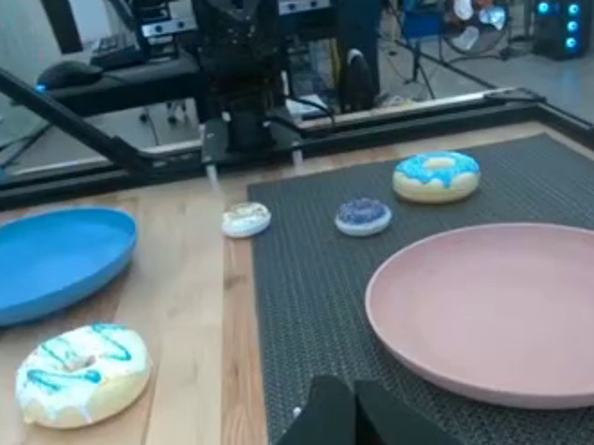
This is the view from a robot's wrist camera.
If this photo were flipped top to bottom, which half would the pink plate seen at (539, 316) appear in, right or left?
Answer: Right
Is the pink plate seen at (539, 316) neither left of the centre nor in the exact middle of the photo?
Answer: Yes
